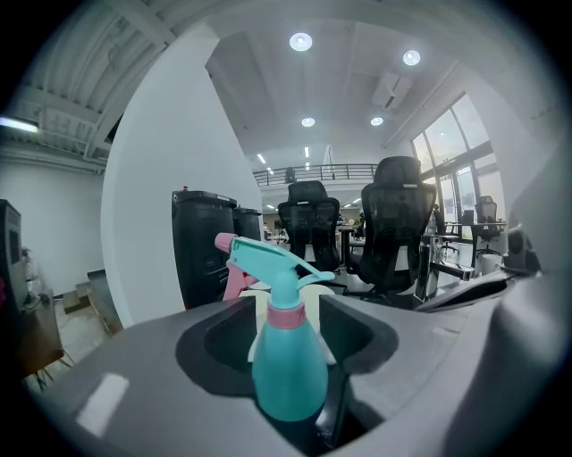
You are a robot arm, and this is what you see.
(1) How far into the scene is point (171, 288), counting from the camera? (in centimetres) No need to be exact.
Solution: 40 cm
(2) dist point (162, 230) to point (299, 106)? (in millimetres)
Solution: 6022 mm
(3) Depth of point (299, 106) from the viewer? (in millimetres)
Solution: 4061 mm
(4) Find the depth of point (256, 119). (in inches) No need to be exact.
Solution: 181 in
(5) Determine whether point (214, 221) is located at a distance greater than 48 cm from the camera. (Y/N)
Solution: Y
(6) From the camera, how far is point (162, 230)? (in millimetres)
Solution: 399 mm
